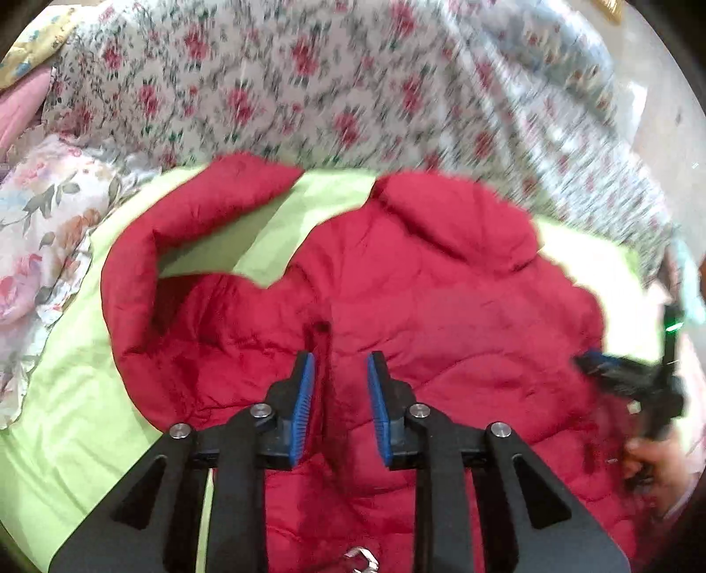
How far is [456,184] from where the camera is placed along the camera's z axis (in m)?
0.285

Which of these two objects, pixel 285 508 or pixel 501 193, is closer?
pixel 285 508

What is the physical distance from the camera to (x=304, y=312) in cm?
18.2

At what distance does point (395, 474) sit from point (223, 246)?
0.254 m

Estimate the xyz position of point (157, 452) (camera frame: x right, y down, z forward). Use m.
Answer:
(-0.051, 0.045, 0.052)

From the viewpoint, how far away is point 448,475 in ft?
0.162

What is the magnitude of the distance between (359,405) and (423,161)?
359 millimetres

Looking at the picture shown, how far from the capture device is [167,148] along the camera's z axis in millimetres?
297

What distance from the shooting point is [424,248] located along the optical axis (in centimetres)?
25.9

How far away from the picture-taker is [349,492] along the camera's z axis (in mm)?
133

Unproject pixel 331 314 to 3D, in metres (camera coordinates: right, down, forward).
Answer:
(-0.006, 0.017, 0.177)

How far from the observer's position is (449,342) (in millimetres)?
169

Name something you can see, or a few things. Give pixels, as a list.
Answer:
- lime green sheet [79, 419]
- red quilted hooded jacket [441, 299]
- flower-print pillow [40, 229]

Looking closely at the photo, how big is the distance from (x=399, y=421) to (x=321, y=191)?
0.977 feet

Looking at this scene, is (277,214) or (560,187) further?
(560,187)

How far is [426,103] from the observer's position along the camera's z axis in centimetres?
29.5

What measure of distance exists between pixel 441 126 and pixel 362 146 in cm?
12.3

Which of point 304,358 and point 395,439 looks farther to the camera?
point 304,358
